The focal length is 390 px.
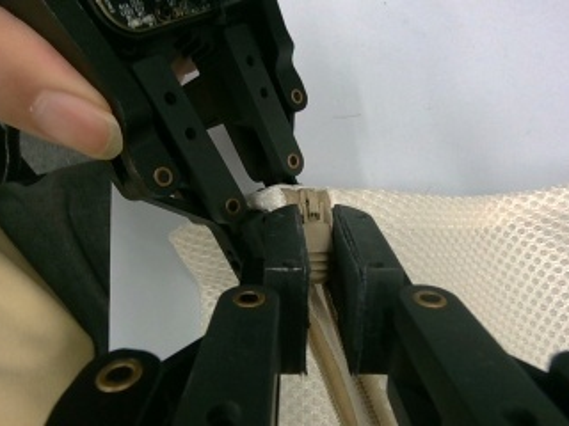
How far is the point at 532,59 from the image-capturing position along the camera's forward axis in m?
0.205

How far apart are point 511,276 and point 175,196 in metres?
0.133

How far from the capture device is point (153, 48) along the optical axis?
0.336 feet

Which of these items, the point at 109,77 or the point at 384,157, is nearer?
the point at 109,77

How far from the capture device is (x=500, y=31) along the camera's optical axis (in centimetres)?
21.2

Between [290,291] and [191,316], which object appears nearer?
[290,291]

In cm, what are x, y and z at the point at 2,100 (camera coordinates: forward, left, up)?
(8.4, 6.2, 2.5)

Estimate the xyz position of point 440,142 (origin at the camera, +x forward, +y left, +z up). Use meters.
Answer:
(0.186, -0.075, 0.034)

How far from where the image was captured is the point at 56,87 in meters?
0.084

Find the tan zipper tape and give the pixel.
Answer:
(342,373)

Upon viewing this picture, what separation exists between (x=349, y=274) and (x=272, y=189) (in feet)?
0.176

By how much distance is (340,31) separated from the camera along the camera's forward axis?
0.697 ft

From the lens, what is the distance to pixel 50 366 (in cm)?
19.9

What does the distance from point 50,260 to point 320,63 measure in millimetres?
198

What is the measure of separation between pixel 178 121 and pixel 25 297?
0.550 feet

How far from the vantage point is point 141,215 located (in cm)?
17.8

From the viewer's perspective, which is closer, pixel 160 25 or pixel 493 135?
pixel 160 25

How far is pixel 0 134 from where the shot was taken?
1.150 feet
